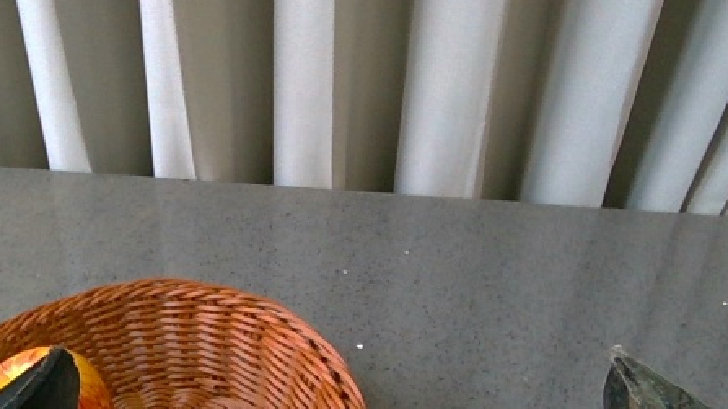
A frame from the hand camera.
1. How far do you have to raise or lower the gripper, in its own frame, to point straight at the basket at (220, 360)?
Move the gripper 20.2 centimetres down.
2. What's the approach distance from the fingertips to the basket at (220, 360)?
Looks like 23.6 centimetres.
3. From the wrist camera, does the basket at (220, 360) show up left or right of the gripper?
Pretty sure it's left.
